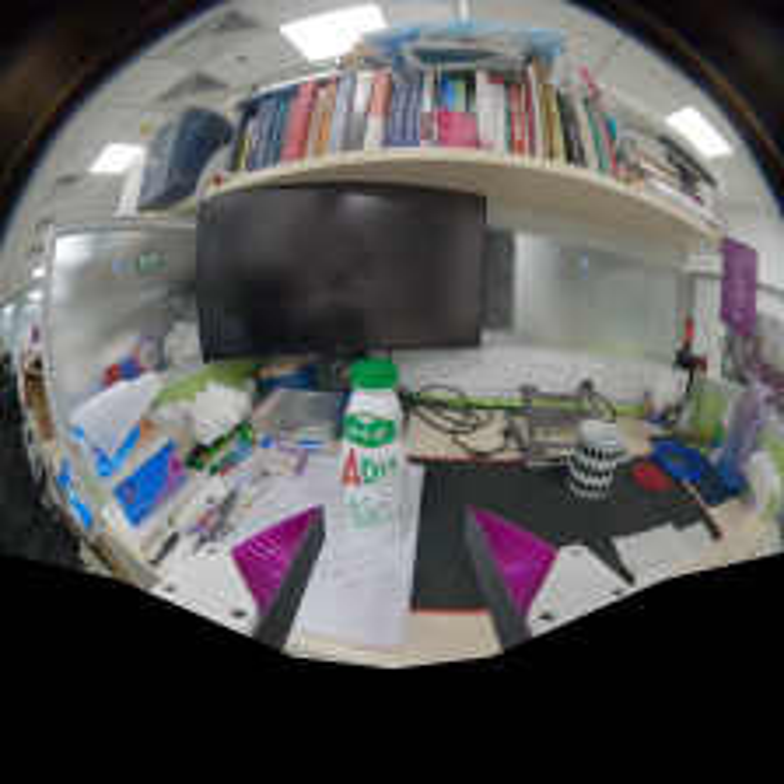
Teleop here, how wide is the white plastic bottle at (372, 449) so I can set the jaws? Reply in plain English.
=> In reality, the white plastic bottle at (372, 449) is 0.055 m wide.
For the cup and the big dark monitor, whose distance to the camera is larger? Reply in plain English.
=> Looking at the cup and the big dark monitor, the one further back is the big dark monitor.
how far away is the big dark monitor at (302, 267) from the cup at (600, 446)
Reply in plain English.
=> The cup at (600, 446) and the big dark monitor at (302, 267) sit about 0.553 m from each other.
